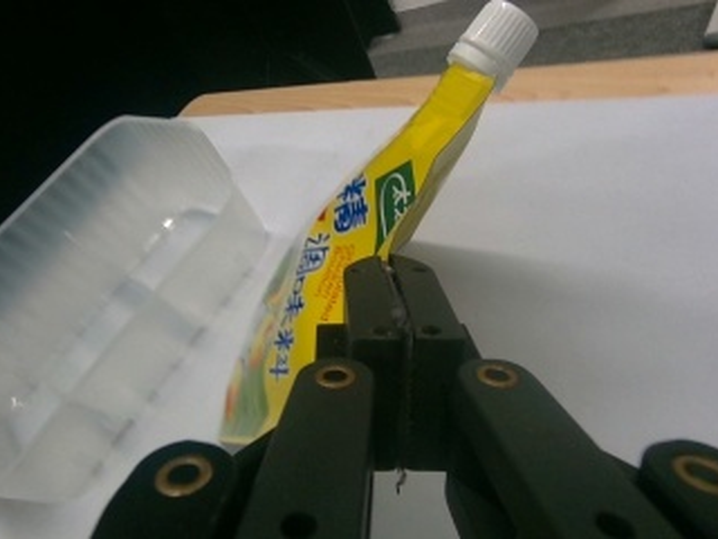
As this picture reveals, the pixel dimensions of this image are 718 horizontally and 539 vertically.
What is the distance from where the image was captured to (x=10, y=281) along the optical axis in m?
0.335

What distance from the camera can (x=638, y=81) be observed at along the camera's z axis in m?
0.309

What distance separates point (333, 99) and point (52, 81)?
0.916m

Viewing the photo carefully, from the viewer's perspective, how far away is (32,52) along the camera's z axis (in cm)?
100.3

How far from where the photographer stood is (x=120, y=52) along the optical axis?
44.94 inches

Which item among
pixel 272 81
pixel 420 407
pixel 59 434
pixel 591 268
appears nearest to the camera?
pixel 420 407

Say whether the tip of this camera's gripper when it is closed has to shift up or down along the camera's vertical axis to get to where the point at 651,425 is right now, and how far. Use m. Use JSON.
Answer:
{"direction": "down", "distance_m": 0.048}

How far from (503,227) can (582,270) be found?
49 millimetres

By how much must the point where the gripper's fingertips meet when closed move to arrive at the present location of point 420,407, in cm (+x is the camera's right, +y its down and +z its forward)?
(0.5, 1.5, -3.0)

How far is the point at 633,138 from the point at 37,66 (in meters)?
1.184

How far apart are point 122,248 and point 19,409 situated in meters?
0.140

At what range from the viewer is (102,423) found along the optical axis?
0.274m

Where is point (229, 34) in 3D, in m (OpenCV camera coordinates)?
(-0.367, -0.666, 1.365)

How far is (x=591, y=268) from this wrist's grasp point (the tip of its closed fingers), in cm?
15.2

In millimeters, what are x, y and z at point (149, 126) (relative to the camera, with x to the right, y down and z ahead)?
(-148, -101, 338)

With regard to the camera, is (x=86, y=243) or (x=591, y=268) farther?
(x=86, y=243)

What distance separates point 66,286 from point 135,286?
5.0 cm

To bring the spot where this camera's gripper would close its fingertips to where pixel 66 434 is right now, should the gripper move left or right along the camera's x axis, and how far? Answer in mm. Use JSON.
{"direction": "left", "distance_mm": 164}

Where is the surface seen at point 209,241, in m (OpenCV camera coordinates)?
(-0.092, -0.017, 0.296)

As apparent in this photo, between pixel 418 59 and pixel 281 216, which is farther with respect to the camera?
pixel 418 59

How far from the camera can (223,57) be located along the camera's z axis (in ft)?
4.477

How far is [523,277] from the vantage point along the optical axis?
23.8cm

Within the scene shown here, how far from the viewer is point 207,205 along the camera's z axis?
1.285 feet

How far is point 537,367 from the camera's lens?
0.685 ft

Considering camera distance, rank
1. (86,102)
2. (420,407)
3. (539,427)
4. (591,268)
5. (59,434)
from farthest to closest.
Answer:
(86,102) > (59,434) > (591,268) > (420,407) > (539,427)

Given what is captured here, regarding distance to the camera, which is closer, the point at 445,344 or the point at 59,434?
the point at 445,344

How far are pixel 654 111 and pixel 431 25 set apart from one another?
1.706 meters
